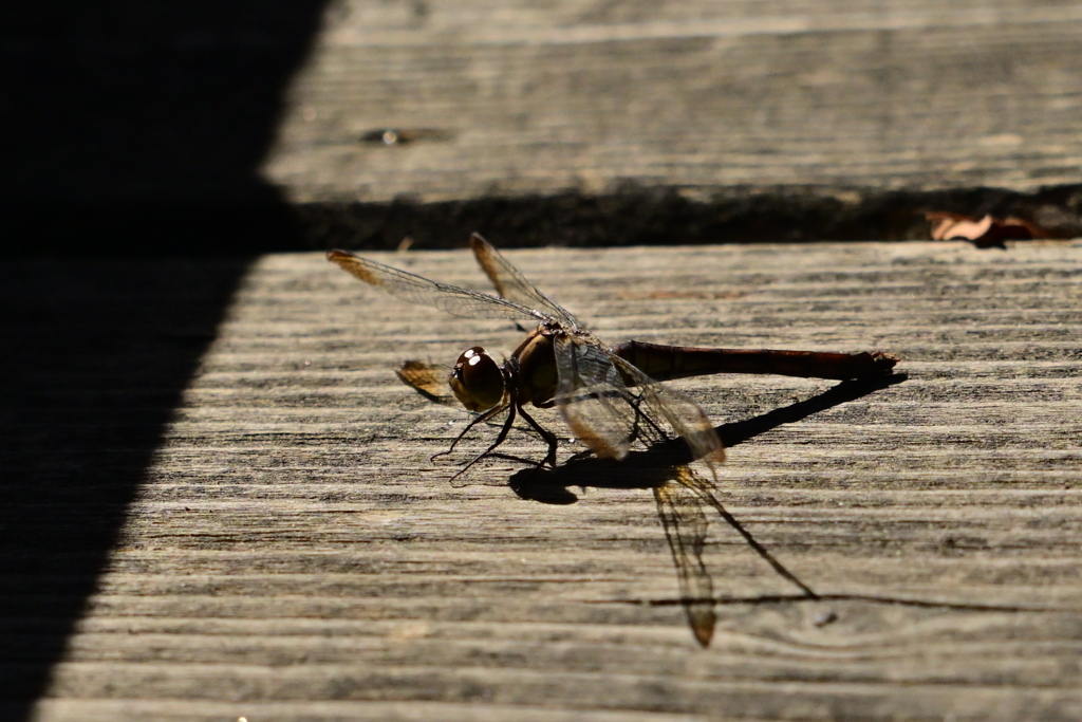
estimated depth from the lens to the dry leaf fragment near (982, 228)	12.1 cm
